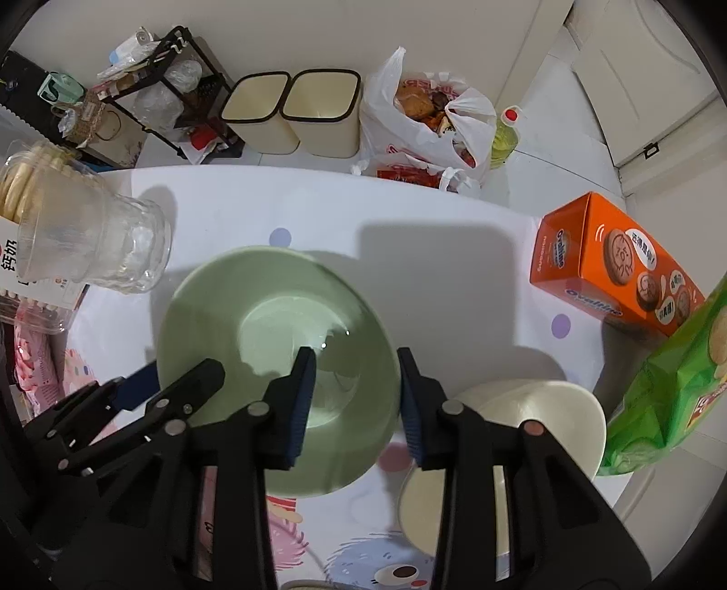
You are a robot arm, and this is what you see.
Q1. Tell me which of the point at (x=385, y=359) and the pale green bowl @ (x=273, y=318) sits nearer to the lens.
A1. Closer: the point at (x=385, y=359)

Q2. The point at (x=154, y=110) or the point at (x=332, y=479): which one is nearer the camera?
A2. That's the point at (x=332, y=479).

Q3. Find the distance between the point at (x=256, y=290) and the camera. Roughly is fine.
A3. It's roughly 15cm from the lens.

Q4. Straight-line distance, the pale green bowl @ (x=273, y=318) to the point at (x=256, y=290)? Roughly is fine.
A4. Somewhere around 2cm.

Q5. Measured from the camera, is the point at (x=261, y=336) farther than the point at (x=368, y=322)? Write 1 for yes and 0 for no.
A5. 1

